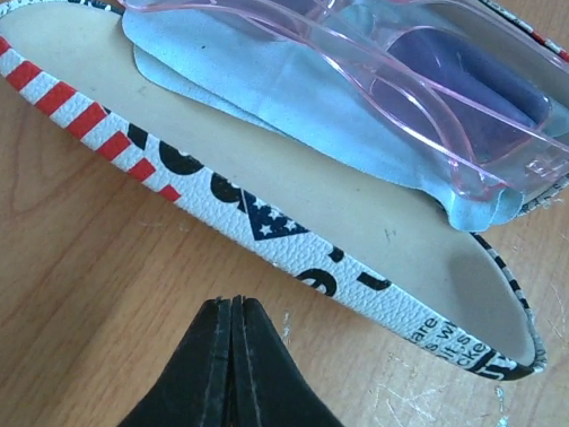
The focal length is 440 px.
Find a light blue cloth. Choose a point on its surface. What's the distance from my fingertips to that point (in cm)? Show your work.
Where the fingertips would meet: at (230, 327), depth: about 9.5 cm
Light blue cloth: at (277, 85), depth: about 13.6 cm
Ahead = object depth - fingertip depth = 13.6 - 9.5 = 4.1 cm
Right of the fingertips: about 1.5 cm
Down from the fingertips: about -5.9 cm
Straight-line distance = sqrt(ahead^2 + right^2 + down^2) = sqrt(4.1^2 + 1.5^2 + (-5.9)^2) = 7.3 cm
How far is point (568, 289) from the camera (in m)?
0.162
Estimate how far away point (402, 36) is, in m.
0.123
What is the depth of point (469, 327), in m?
0.118
